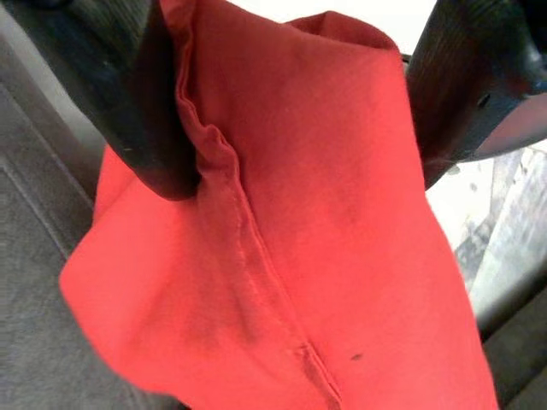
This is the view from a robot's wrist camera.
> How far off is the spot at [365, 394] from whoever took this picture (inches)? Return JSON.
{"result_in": 3.0}
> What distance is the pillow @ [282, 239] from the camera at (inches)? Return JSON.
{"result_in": 2.6}
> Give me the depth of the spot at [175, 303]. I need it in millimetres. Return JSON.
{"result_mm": 113}
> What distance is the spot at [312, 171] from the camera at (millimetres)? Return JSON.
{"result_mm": 61}
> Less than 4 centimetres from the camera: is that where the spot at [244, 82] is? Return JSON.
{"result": false}
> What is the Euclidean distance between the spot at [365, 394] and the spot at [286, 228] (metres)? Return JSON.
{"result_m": 0.044}
